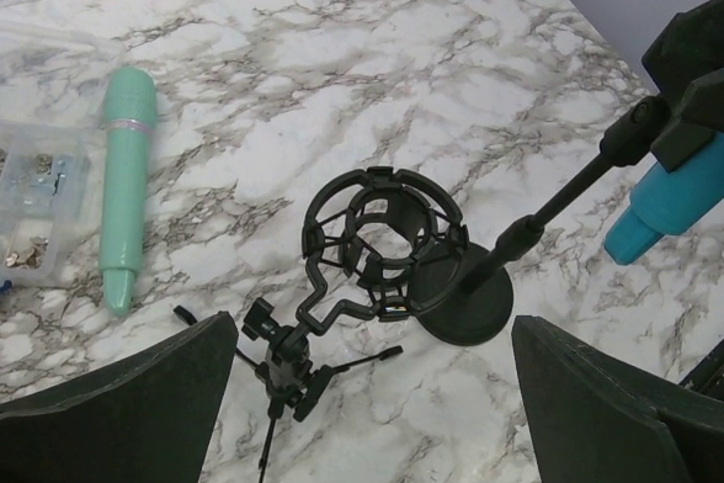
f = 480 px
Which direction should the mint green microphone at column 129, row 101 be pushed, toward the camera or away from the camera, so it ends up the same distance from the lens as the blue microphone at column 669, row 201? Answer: toward the camera
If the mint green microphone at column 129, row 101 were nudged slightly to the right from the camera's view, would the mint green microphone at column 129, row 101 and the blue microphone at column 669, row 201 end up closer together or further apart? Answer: closer together
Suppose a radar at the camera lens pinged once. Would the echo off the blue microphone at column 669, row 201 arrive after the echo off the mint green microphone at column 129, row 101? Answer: no
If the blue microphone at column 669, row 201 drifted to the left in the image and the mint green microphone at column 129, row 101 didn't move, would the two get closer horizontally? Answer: yes
